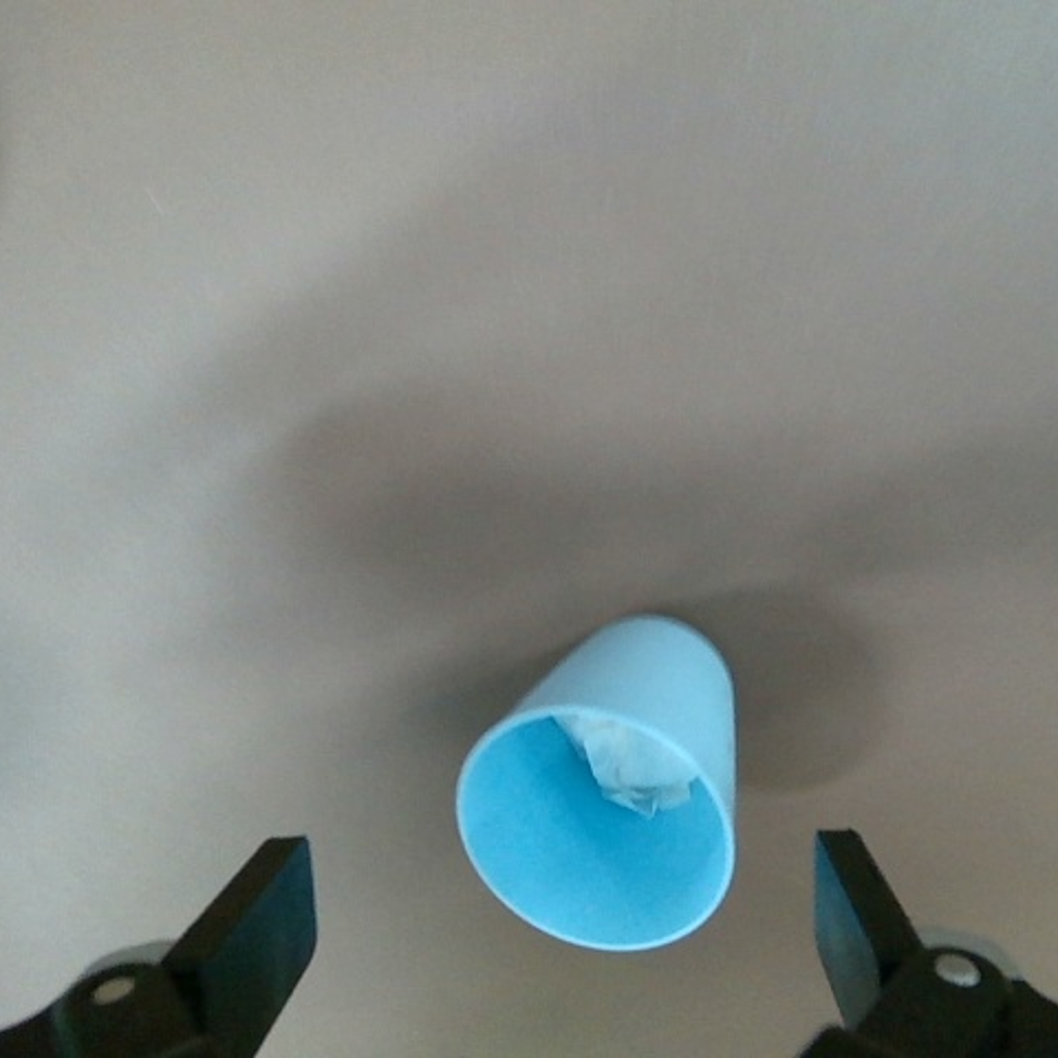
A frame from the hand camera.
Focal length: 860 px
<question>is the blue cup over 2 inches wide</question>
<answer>Yep</answer>
